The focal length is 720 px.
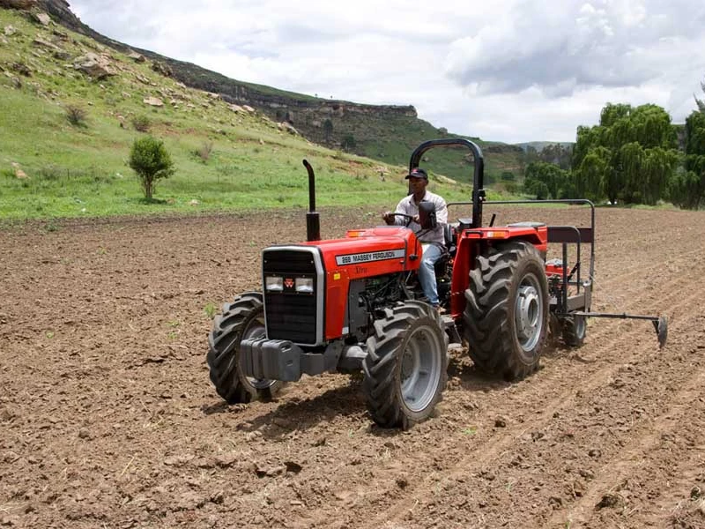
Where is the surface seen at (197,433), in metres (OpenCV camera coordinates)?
(-1.10, 1.21, 5.14)

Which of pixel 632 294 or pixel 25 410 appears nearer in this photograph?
pixel 25 410

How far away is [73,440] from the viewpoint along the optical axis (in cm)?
512

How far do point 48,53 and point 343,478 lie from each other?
60761 mm

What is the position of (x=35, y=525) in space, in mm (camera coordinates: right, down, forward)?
(-1692, 1391, 3854)

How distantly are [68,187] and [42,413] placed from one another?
26.1 metres

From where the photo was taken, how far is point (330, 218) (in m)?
24.5

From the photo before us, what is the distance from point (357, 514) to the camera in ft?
12.8

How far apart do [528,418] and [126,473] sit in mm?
2909

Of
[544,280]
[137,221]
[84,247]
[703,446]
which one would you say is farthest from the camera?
[137,221]

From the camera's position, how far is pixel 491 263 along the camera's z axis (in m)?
6.41

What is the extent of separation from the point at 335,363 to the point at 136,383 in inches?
83.8

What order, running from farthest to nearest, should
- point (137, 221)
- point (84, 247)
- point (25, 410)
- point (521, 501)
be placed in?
point (137, 221) > point (84, 247) > point (25, 410) > point (521, 501)

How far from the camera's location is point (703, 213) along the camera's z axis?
33.6 meters

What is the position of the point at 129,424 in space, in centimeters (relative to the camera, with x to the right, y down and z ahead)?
(-167, 120, 542)

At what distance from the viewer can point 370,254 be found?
18.2 ft

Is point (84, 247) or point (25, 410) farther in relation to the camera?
point (84, 247)

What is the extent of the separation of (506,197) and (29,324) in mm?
43795

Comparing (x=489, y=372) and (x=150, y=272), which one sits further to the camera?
(x=150, y=272)

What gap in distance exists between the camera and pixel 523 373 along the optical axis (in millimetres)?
6509

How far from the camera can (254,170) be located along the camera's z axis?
42.5 metres

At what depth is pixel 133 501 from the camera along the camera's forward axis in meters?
4.04

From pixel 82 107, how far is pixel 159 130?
201 inches
